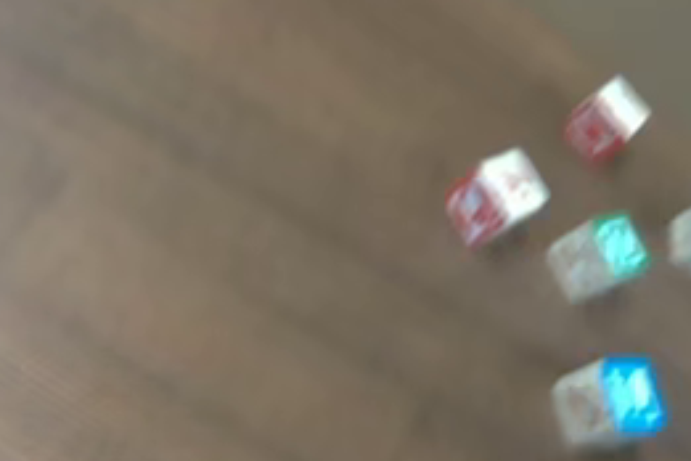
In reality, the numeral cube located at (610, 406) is 0.05 meters wide.
